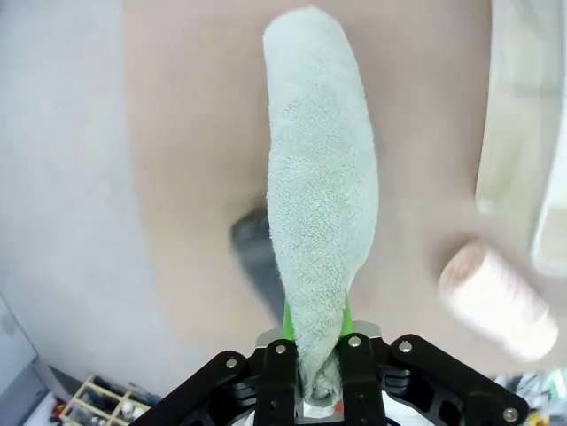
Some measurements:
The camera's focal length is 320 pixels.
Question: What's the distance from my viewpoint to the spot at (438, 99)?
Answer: 28.8 cm.

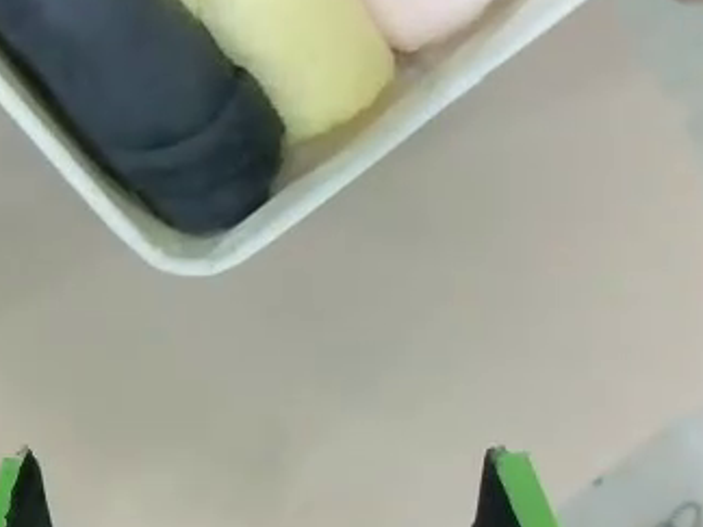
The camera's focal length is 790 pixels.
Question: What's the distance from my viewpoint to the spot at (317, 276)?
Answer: 45.2 cm.

